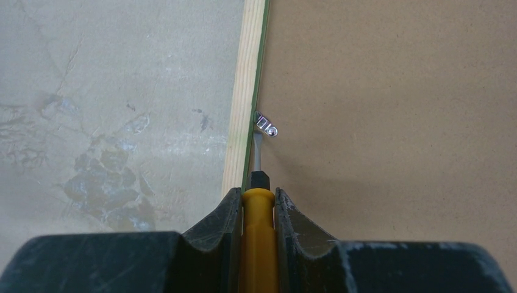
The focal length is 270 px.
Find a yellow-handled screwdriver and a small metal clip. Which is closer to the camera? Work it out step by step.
Yellow-handled screwdriver: pixel (259, 245), depth ≈ 10.7 cm
Small metal clip: pixel (266, 126), depth ≈ 19.0 cm
Compare the depths: 10.7 < 19.0
Closer: yellow-handled screwdriver
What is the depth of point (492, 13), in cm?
15.8
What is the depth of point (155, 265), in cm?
3.3
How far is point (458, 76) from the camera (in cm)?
16.2
